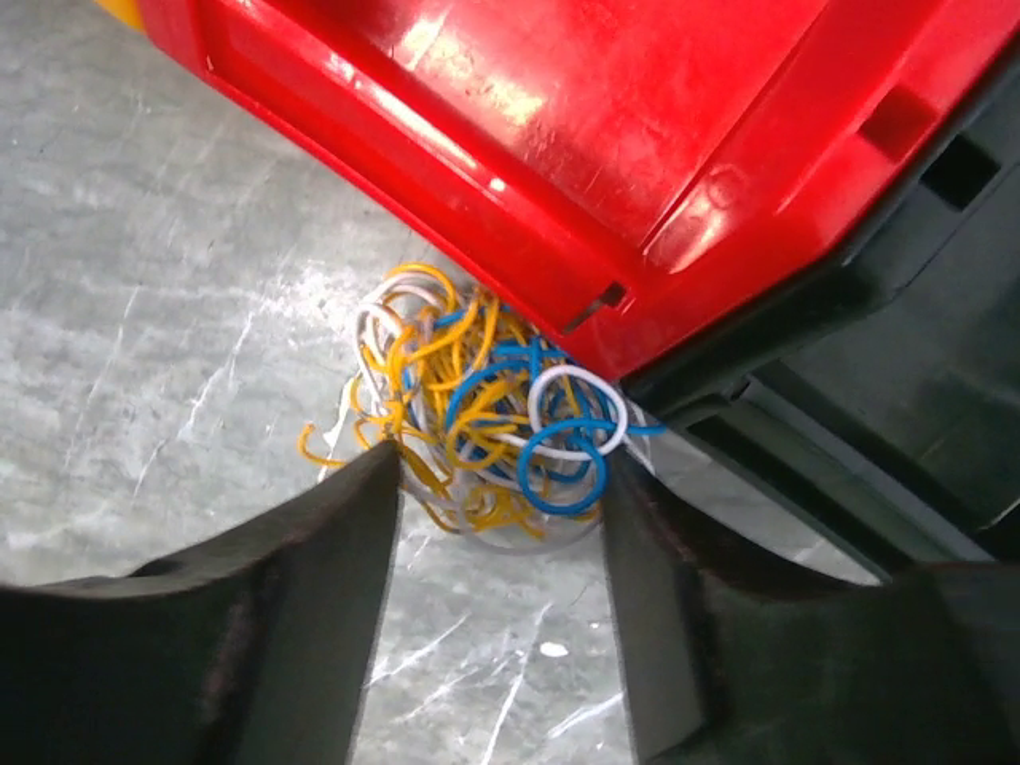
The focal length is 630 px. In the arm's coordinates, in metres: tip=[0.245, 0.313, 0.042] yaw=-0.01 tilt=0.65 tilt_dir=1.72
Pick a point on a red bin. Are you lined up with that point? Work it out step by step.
Red bin: pixel (526, 129)
Spot straight below the gripper: (502, 451)
Offset right in the picture ≈ 0.003 m
Offset up in the picture ≈ 0.077 m
Picture right, in the arm's axes = (cos(yaw), sin(yaw)) = (cos(-0.01), sin(-0.01)) = (1.000, -0.010)
Picture up, in the arm's axes = (-sin(yaw), cos(yaw)) = (0.010, 1.000)
Move = offset right × picture right + offset up × picture up = 0.003 × (1.000, -0.010) + 0.077 × (0.010, 1.000) = (0.004, 0.077) m
New position = tip + move = (0.245, 0.313) + (0.004, 0.077) = (0.249, 0.390) m
Distance to move = √(0.004² + 0.077²) = 0.077 m
Lined up (within 0.02 m)? 0.077 ≥ 0.02, so no
